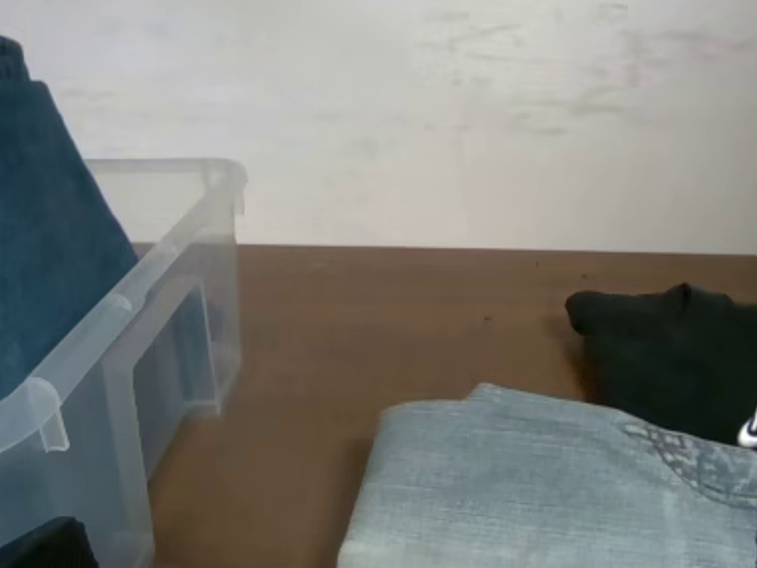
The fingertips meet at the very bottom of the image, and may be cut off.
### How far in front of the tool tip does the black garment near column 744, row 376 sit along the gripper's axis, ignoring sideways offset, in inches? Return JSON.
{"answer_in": 10.3}

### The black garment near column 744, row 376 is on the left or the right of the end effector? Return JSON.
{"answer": "right"}

